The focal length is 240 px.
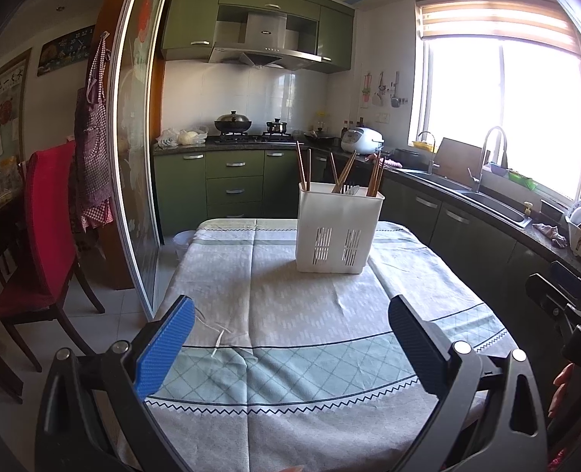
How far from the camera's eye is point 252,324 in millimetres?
319

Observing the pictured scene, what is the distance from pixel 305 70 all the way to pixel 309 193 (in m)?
2.418

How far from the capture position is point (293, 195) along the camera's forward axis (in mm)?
2080

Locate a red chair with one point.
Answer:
(44, 219)

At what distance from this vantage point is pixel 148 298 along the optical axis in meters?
1.039

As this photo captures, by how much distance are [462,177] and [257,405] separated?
1569mm

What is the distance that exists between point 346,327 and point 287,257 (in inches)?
8.09

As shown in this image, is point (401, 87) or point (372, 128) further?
point (372, 128)

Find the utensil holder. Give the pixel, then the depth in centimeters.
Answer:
(339,230), 39.9 centimeters

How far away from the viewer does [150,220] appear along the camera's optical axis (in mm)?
1445

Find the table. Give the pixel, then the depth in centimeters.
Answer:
(293, 327), 32.0 centimeters

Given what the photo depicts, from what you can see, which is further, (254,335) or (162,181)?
(162,181)

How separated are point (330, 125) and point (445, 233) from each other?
1850 mm

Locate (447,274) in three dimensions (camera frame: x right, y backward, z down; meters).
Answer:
(0.364, -0.455, 0.090)

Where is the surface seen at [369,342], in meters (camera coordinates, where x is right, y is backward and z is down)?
(0.111, -0.297, 0.151)

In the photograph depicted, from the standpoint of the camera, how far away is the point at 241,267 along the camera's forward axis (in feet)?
1.445

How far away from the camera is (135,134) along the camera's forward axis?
0.999 metres

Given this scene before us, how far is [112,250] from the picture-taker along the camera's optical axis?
3.688ft

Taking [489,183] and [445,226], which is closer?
[445,226]

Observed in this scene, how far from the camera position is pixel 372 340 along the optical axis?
30.1cm
